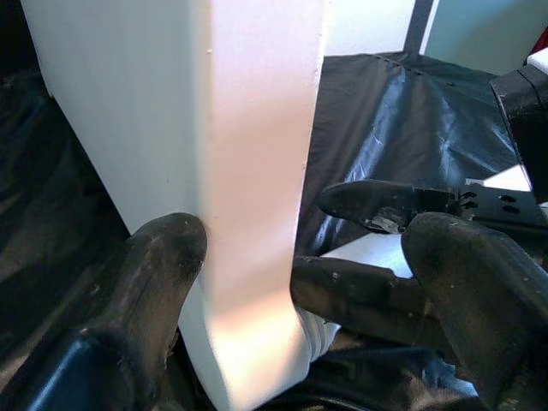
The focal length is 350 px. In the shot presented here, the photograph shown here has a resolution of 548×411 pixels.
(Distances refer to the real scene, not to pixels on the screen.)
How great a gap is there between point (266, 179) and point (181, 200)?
0.100ft

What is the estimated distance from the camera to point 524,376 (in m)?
0.060

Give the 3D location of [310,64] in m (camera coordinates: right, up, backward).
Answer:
(0.009, 0.038, -0.092)

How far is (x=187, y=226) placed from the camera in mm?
90

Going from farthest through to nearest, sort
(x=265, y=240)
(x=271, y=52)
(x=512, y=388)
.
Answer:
(x=265, y=240) → (x=271, y=52) → (x=512, y=388)

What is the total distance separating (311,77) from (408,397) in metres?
0.164

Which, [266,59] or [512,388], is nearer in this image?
[512,388]

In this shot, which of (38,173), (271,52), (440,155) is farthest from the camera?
(440,155)

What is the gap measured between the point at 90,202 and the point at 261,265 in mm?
198

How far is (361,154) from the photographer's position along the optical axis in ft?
1.230

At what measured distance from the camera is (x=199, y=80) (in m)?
0.083

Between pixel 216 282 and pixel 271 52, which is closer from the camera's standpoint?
pixel 271 52

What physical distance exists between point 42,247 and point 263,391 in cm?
17.7

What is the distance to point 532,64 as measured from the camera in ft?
0.394

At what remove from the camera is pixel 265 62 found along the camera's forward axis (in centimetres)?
8.6

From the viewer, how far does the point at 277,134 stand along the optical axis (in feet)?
0.321

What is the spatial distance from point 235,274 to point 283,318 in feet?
0.114

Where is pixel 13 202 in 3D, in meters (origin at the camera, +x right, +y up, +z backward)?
(-0.197, 0.004, -0.259)

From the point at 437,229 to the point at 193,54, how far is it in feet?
0.240

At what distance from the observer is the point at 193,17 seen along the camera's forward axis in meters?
0.078

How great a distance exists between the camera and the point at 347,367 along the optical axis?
6.91 inches

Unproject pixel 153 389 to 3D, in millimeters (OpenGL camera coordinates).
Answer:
(-25, -36, -70)

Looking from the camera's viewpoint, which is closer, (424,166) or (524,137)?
(524,137)
